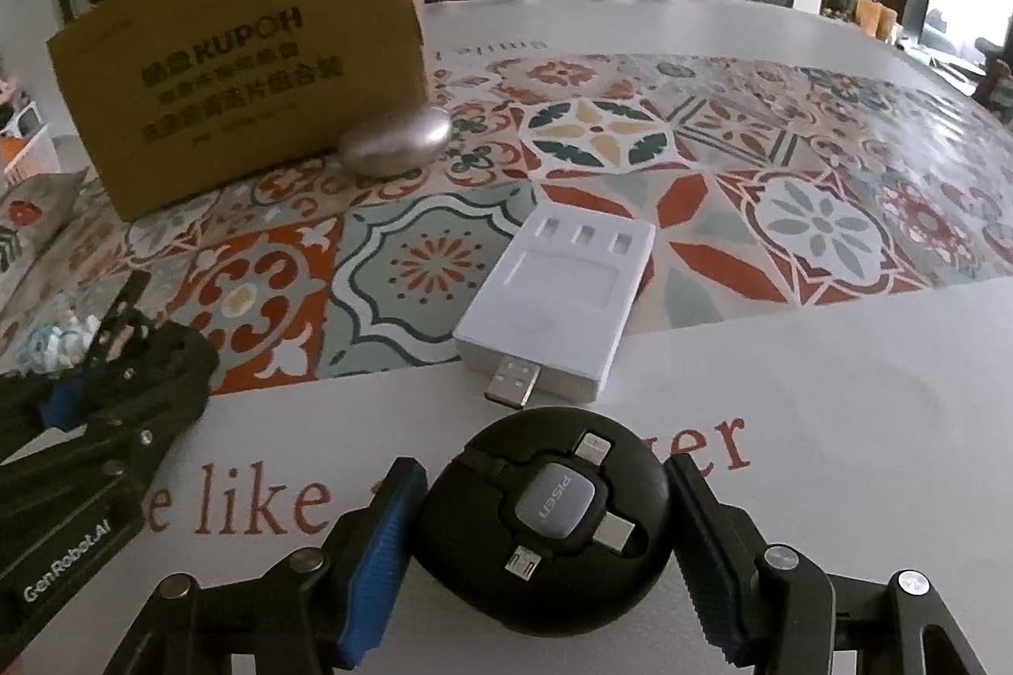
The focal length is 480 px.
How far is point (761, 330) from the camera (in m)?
0.164
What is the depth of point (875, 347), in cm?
15.7
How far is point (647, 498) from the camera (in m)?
0.095
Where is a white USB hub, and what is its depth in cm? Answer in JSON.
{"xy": [558, 292], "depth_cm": 15.5}
